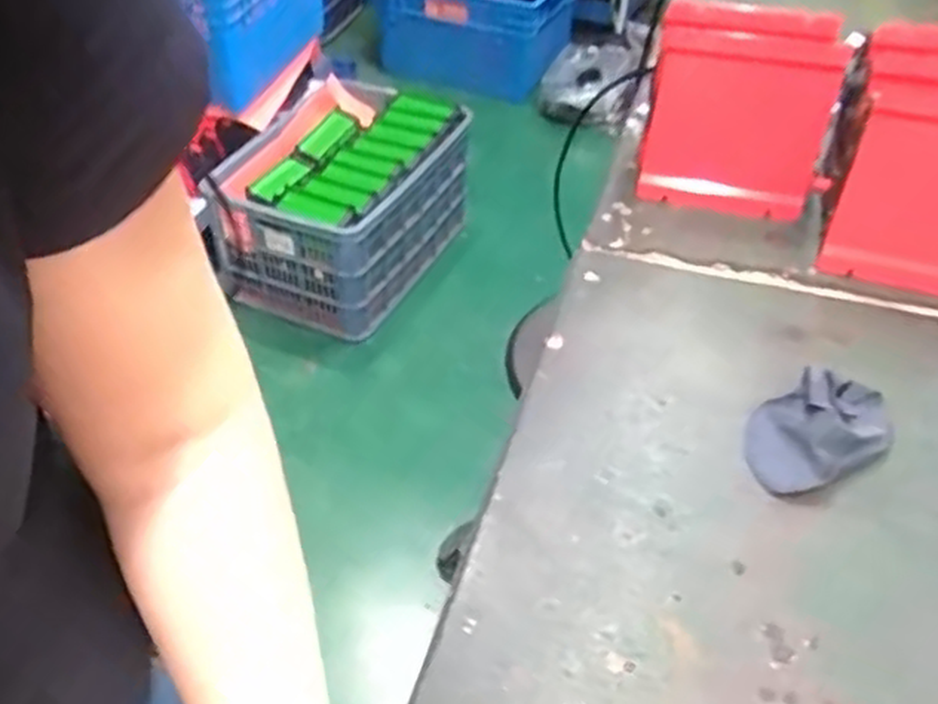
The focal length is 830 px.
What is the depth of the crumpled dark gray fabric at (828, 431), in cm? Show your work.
Edges: (743, 433), (893, 433)
Actual size ≈ 11.9 cm
Size in the image = 893 - 743 = 150 px
Distance = focal length * actual size / size in the image = 830 * 11.9 / 150 = 65.8 cm
